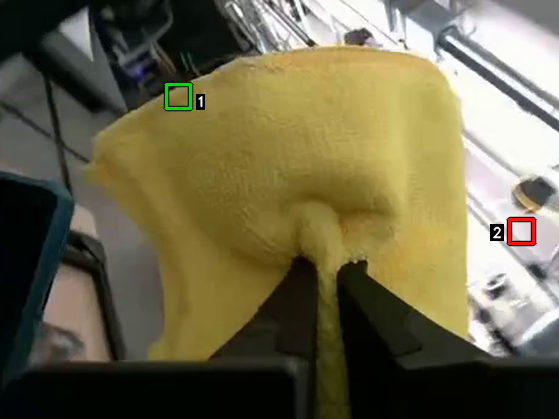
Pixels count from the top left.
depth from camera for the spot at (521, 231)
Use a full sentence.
The depth of the spot at (521, 231) is 347.8 cm.

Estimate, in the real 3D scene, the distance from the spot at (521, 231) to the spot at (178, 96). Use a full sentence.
The Euclidean distance from the spot at (521, 231) to the spot at (178, 96) measures 403.9 cm.

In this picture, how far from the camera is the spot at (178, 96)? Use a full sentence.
In camera coordinates, the spot at (178, 96) has a depth of 10.6 cm.

